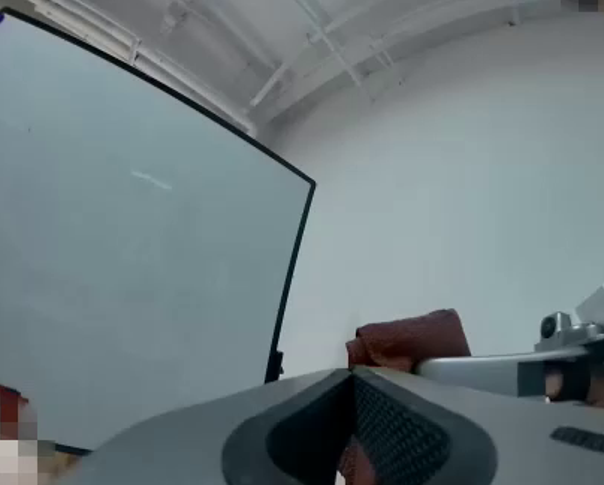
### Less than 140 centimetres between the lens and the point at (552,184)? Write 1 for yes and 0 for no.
1

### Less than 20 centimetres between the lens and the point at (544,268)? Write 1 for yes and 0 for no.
0

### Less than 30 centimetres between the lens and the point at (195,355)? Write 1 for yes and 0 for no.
0

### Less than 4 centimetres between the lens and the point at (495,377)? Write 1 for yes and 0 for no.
0

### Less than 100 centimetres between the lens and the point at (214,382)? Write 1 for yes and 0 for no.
1

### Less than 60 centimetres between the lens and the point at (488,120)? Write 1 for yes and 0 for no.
0

